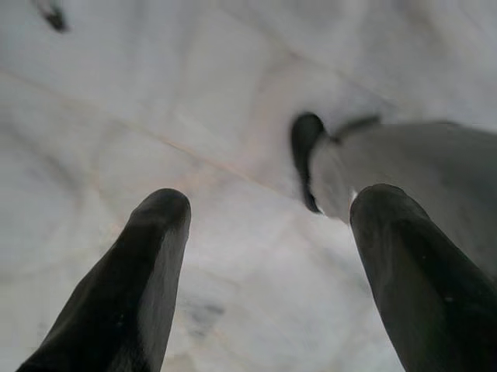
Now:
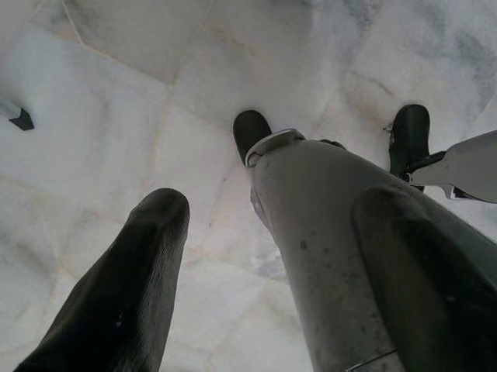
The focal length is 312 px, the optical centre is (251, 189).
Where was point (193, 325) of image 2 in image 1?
[223, 251]
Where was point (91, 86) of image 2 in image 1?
out of view
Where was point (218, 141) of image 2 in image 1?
[255, 43]
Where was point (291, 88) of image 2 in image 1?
out of view
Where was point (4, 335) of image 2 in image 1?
[33, 256]
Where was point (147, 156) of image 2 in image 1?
[181, 60]
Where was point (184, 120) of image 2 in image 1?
[220, 20]
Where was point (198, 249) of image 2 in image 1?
[231, 165]
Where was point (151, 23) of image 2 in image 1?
out of view
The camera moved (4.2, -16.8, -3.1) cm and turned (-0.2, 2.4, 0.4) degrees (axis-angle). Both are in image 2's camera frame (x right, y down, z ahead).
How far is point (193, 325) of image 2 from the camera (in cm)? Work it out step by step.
Match in image 1: (223, 251)
Lens distortion: small
With the camera's turn undone = (223, 251) rotated by (0.2, -2.4, -0.4) degrees = (210, 250)
Disparity in y = 250 − 325 = -75 px
Pixels from centre = 250 − 189 = 61 px
Depth = (focal length × move down − pixels from centre × move ahead) ÷ disparity = (312 × (-16.8) − 61 × (-3.1)) ÷ (-75) = (-5241.6 − (-189.1)) ÷ (-75) = -5052.5 ÷ (-75) = 67.4 cm
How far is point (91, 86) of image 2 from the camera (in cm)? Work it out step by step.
Match in image 1: out of view, so can't triangulate
Depth by eye ≈ 53.0 cm
